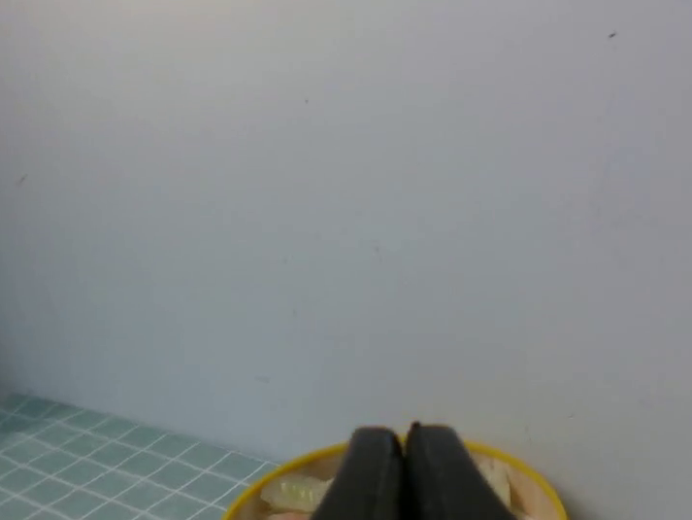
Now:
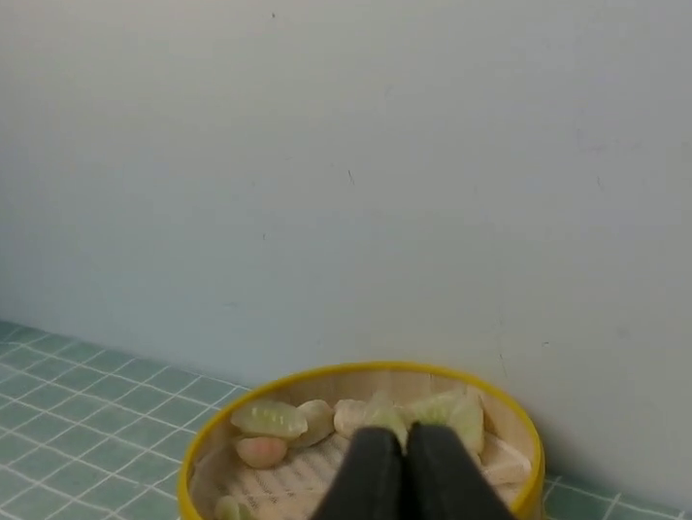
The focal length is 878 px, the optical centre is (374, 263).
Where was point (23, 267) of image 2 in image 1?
[60, 345]
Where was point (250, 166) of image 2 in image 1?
[280, 246]
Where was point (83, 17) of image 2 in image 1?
[123, 108]
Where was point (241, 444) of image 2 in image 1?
out of view
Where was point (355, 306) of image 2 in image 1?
[382, 382]
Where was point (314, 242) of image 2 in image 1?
[342, 319]
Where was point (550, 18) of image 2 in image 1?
[564, 106]
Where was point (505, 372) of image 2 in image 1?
[530, 447]
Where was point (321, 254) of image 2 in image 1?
[348, 330]
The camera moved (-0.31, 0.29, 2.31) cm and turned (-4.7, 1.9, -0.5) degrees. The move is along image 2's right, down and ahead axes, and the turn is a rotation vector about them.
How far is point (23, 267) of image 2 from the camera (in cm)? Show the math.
Same point in image 1: (60, 345)
Lens distortion: small
Without the rotation = (60, 345) rotated by (4.7, -1.9, 0.5) degrees = (28, 270)
Parallax in x = 28 - 23 = 5 px, too small to triangulate
Depth ≈ 104.7 cm
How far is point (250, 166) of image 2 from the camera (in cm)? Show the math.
Same point in image 1: (280, 246)
Lens distortion: small
Without the rotation = (280, 246) rotated by (4.7, -1.9, 0.5) degrees = (250, 172)
Parallax in y = 172 - 166 = 6 px, too small to triangulate
Depth ≈ 79.7 cm
